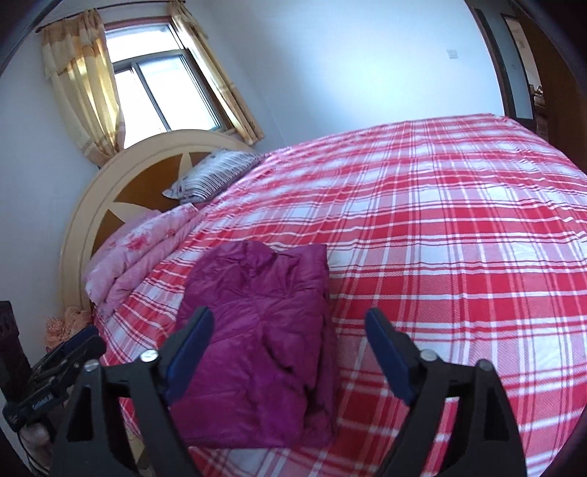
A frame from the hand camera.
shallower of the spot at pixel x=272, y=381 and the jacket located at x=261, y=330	The spot at pixel x=272, y=381
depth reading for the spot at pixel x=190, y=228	846 millimetres
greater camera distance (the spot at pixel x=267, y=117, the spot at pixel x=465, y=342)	The spot at pixel x=267, y=117
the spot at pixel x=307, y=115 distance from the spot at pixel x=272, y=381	2409 millimetres
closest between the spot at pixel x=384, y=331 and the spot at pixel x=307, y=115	The spot at pixel x=384, y=331
